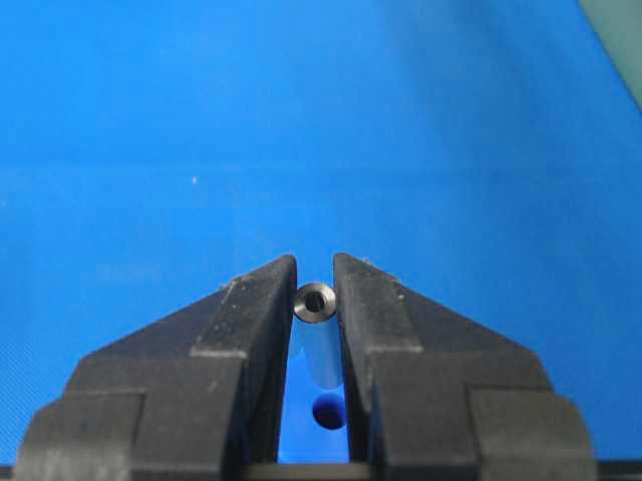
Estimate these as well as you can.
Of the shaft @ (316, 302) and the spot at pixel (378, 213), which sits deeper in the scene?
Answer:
The spot at pixel (378, 213).
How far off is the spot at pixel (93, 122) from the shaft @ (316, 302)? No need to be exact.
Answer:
205 mm.
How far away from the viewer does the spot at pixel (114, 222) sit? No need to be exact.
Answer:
289 mm.
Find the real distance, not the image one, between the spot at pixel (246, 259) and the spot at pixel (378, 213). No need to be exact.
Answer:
64 mm.
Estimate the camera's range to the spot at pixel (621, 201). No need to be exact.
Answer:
311 mm.
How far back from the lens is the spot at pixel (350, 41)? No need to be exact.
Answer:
353 mm.
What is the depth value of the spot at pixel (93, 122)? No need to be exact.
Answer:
316 mm.
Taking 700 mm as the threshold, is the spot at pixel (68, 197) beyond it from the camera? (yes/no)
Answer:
No.
